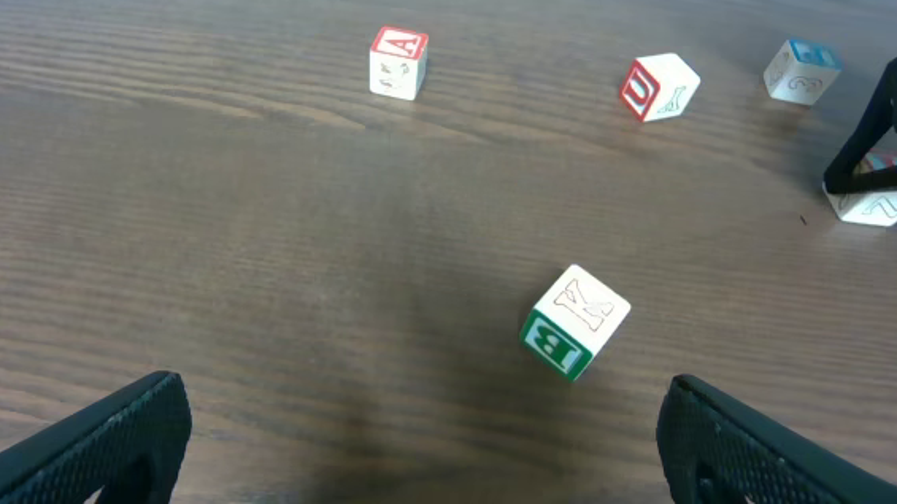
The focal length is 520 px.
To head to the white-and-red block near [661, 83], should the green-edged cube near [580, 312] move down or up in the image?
up
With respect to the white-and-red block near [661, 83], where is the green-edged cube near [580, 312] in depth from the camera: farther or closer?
closer
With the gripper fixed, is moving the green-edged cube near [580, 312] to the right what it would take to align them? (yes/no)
no
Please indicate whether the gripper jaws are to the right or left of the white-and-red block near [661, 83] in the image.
left
